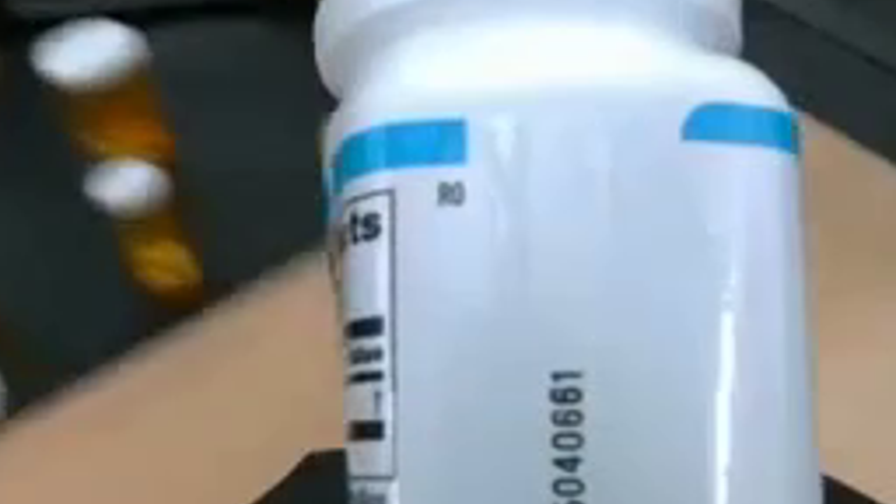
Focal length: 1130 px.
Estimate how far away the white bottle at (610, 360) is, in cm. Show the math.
True size ≈ 3.5 cm
Edge pixels: (343, 371), (811, 352)
Size in pixels = √((811 - 343)² + (371 - 352)²) = 468 px
Distance = focal length × true size / size in pixels = 1130 × 3.5 / 468 = 8.5 cm
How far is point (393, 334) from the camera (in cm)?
8.4
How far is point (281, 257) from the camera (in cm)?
50.6
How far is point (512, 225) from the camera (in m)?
0.082
